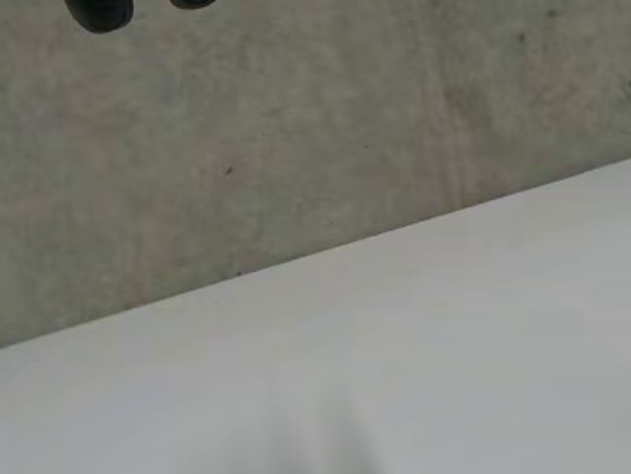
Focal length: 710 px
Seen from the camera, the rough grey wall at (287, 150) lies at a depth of 67.6 cm.
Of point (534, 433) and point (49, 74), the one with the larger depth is point (49, 74).
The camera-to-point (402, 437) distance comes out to 34.9 cm.
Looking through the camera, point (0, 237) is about 66.5 cm away.
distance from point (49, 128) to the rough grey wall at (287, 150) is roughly 20.6 cm
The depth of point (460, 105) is 68.6 cm.
